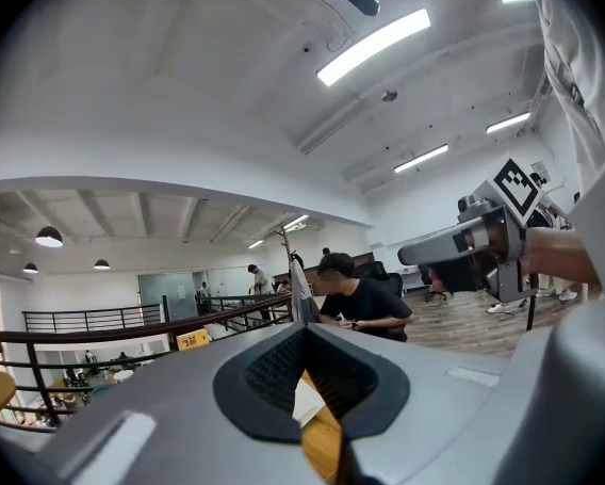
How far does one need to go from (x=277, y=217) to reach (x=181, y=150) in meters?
4.419

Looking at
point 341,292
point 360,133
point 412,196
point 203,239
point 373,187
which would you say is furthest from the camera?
point 203,239

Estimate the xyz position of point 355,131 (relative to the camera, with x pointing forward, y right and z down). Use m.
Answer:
(2.678, 1.023, -2.165)

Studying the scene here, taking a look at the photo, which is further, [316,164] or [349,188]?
[349,188]

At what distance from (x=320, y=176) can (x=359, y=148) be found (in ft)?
3.911

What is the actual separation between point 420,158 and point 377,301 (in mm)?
3339

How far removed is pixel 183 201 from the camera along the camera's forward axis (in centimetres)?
384.5

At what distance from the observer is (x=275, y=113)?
2.185 meters

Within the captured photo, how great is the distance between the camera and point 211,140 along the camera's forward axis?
1.582 meters

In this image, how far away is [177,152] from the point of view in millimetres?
1259

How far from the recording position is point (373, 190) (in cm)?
448.6

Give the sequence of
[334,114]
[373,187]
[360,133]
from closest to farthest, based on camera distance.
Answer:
[334,114] < [360,133] < [373,187]

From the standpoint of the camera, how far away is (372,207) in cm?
466.9

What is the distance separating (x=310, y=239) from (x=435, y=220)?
4230mm

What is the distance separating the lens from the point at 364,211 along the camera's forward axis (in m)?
4.363

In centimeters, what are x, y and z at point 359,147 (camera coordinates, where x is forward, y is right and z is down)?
(313.7, 125.6, -210.5)

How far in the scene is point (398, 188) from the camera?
411.7cm

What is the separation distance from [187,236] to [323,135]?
585.5cm

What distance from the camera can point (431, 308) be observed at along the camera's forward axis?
245.9 cm

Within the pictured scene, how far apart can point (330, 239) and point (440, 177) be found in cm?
392.8

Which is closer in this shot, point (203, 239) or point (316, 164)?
point (316, 164)

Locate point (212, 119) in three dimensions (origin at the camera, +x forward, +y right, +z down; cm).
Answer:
(163.4, -117.7, -161.1)

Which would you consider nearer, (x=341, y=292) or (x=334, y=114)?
(x=341, y=292)
